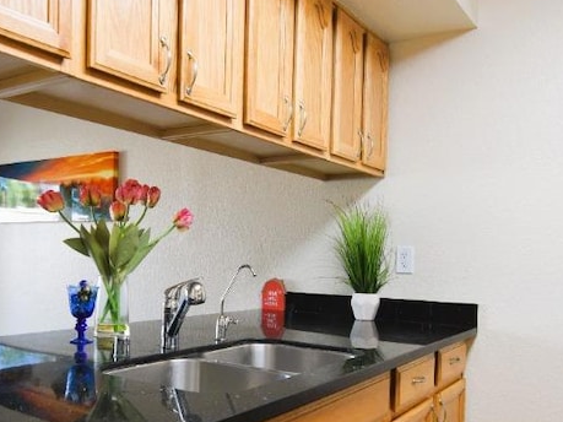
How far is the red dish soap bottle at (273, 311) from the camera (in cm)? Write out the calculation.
Edge pixels: (273, 278), (273, 338)
Real size ≈ 29.5 cm
Apparent size = 338 - 278 = 60 px
Focal length ≈ 600 px
Depth = focal length * real size / apparent size = 600 * 29.5 / 60 = 295.0 cm
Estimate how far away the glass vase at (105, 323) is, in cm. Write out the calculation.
Edge pixels: (114, 285), (114, 357)
Real size ≈ 22.1 cm
Apparent size = 357 - 285 = 72 px
Depth = focal length * real size / apparent size = 600 * 22.1 / 72 = 184.2 cm
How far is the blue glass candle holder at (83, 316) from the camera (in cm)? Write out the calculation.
Edge pixels: (82, 280), (82, 354)
Real size ≈ 22.2 cm
Apparent size = 354 - 280 = 74 px
Depth = focal length * real size / apparent size = 600 * 22.2 / 74 = 180.0 cm
